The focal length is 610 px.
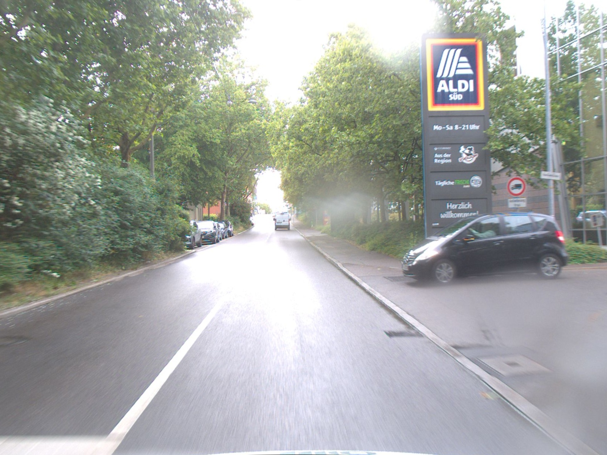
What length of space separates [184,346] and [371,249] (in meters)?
21.9

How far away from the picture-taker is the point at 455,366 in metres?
6.74

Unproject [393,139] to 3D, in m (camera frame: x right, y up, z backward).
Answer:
(3.86, 3.60, -26.27)

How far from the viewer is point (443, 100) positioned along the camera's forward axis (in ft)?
70.2

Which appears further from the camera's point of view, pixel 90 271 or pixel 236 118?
pixel 236 118

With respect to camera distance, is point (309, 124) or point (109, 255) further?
point (309, 124)

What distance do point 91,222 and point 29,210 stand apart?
2.67 metres

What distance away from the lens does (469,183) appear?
21.4m

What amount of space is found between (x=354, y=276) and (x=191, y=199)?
48.6 m

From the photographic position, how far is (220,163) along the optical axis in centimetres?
6258

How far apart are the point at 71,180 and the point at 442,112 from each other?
41.6 ft

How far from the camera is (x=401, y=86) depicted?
2186 cm

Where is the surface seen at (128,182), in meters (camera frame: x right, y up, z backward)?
(-5.42, 1.31, -18.86)

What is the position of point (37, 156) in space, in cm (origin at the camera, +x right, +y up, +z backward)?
(-527, 135, -1206)

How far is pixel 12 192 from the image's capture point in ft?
39.4

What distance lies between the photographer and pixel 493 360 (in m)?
6.82

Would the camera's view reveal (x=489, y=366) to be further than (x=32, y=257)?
No

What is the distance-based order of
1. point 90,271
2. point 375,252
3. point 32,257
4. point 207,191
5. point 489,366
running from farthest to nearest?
point 207,191 > point 375,252 > point 90,271 > point 32,257 > point 489,366

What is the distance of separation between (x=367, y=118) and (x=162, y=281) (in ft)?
42.9

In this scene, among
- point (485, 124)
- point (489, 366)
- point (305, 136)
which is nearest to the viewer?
point (489, 366)

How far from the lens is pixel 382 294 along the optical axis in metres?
13.2

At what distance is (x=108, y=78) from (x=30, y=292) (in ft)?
30.4

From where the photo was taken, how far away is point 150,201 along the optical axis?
65.6ft
